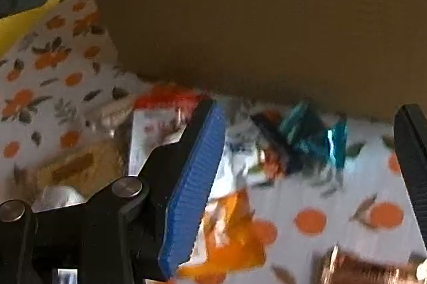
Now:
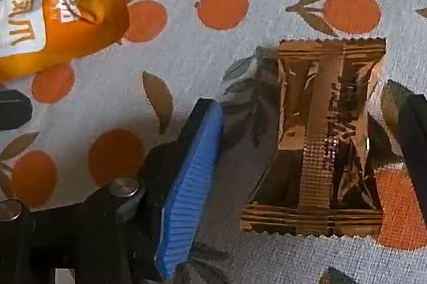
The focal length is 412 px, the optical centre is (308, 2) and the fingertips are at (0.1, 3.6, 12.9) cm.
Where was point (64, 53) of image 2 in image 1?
[221, 265]
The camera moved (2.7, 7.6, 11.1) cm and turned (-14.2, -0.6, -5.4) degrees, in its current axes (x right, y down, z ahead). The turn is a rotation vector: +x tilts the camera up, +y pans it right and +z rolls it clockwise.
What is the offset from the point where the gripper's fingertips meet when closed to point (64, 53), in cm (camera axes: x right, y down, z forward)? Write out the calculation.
Same point in image 1: (221, 265)
Lens distortion: significant, but it mostly cancels in the depth
Corrected for the turn = (221, 265) rotated by (14.2, 0.6, 5.4) degrees = (218, 131)
Shift in x = 218 - 64 = 154 px
Pixels from centre = 218 - 308 = -90 px
Depth = (focal length · move right - pixels from centre · move ahead) / shift = (412 · 2.7 - (-90) · 11.1) / 154 = (1112.4 - (-999)) / 154 = 2111.4 / 154 = 13.7 cm
Right of the camera ≈ -9.4 cm
Down from the camera ≈ 2.0 cm
Offset = (right, down, depth) - fingertips = (-9.4, 2.0, 13.7) - (0.1, 3.6, 12.9) = (-9.5, -1.6, 0.8) cm
Between the fingers? no
